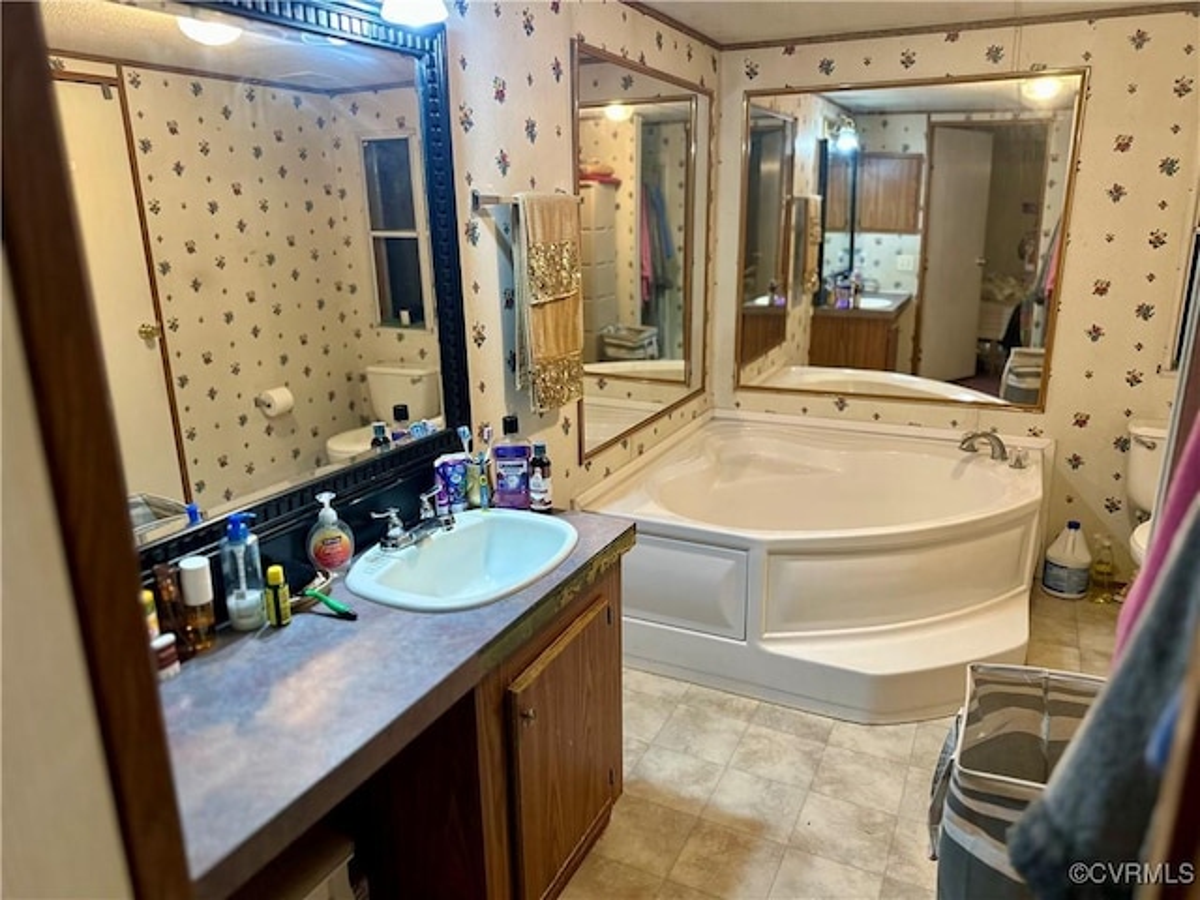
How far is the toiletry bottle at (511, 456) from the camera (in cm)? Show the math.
Endpoints: (511, 415), (511, 509)
Physical size ~ 24.7 cm
Apparent size = 509 - 415 = 94 px
Focal length ~ 830 px
Depth = focal length * physical size / apparent size = 830 * 24.7 / 94 = 218.1 cm
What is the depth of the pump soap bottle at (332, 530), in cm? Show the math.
Endpoints: (333, 494), (317, 570)
Physical size ~ 16.3 cm
Apparent size = sqrt((333 - 317)**2 + (570 - 494)**2) = 78 px
Depth = focal length * physical size / apparent size = 830 * 16.3 / 78 = 173.4 cm
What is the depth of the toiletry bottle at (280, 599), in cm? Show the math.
Endpoints: (276, 564), (280, 627)
Physical size ~ 11.9 cm
Apparent size = sqrt((280 - 276)**2 + (627 - 564)**2) = 63 px
Depth = focal length * physical size / apparent size = 830 * 11.9 / 63 = 156.8 cm
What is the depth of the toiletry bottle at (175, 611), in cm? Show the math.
Endpoints: (166, 563), (184, 659)
Physical size ~ 16.9 cm
Apparent size = sqrt((184 - 166)**2 + (659 - 563)**2) = 98 px
Depth = focal length * physical size / apparent size = 830 * 16.9 / 98 = 143.1 cm
